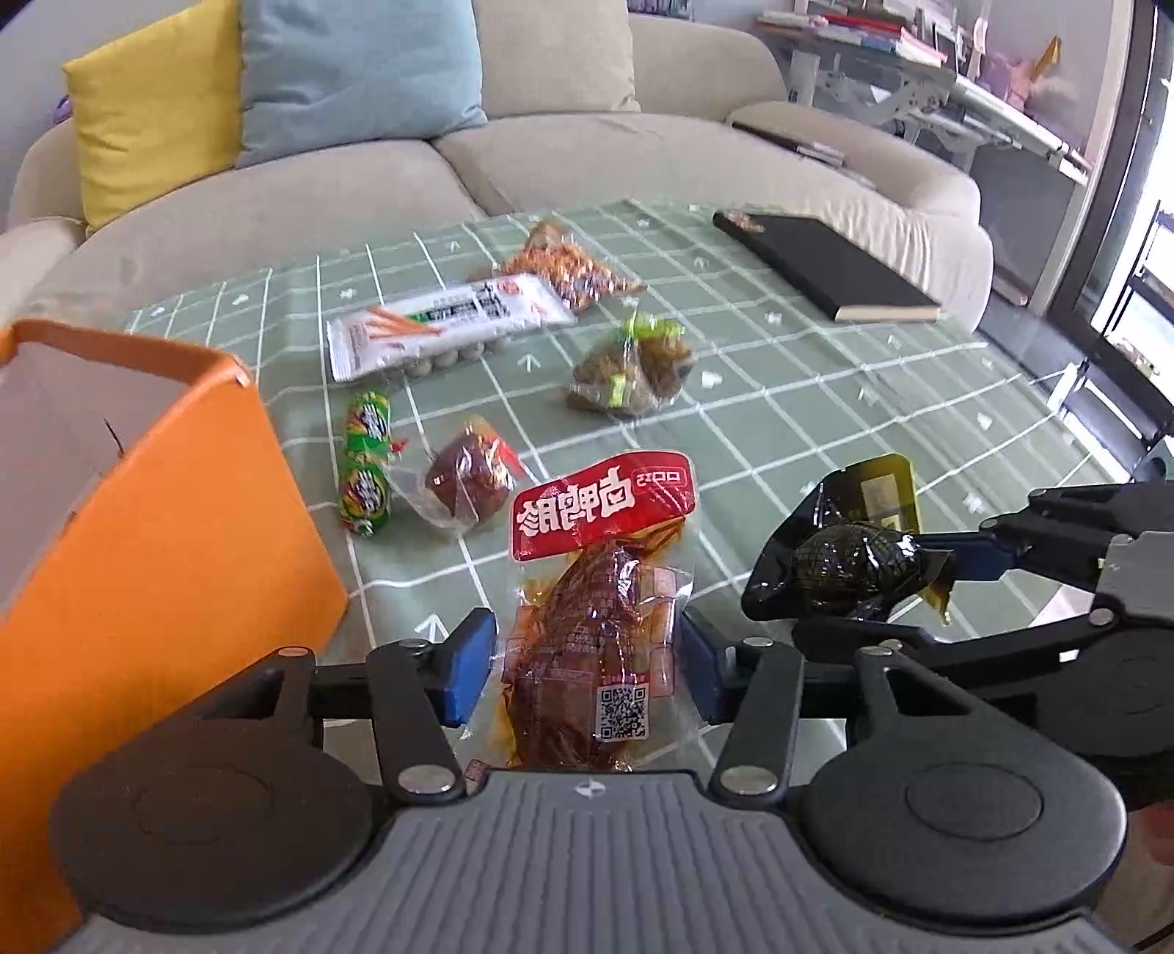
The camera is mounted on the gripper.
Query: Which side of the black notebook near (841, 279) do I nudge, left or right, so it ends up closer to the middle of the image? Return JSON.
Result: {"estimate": "right"}
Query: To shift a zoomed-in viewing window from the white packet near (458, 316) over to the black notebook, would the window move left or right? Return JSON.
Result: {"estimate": "right"}
